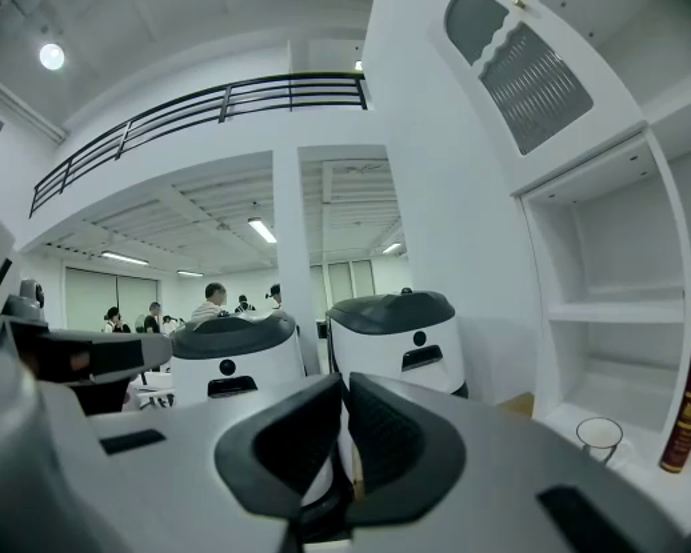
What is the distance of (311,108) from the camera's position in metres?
1.890

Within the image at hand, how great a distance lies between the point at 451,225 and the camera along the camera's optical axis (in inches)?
38.77

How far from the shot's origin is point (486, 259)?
2.525 feet

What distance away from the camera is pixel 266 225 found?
10.441 feet

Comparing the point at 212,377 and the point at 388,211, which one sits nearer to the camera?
the point at 212,377

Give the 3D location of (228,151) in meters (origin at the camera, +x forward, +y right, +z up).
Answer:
(1.490, -1.053, 1.129)

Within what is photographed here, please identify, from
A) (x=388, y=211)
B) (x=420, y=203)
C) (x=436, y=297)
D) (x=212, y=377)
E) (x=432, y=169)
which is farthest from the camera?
(x=388, y=211)

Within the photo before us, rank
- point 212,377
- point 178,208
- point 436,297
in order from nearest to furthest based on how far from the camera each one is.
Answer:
point 212,377 → point 436,297 → point 178,208

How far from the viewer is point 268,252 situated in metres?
5.000

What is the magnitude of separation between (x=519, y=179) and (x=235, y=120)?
227.5 cm

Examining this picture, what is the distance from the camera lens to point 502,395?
670mm

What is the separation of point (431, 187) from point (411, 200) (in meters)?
0.291

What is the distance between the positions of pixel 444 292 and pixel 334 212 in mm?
2886

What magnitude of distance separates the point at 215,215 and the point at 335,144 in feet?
8.251

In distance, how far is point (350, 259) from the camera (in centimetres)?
562.2

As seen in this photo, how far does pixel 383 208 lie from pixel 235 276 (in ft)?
14.652

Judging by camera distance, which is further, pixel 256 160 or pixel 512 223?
pixel 256 160

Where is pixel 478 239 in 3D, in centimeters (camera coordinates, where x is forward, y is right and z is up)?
(80.2, 59.6, 16.6)

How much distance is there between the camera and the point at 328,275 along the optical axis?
18.368 feet

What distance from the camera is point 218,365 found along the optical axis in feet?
1.892

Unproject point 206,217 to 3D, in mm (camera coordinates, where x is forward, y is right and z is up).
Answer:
(2862, -2297, 962)

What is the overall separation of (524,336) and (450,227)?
0.648 metres

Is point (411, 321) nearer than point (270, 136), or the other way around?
point (411, 321)
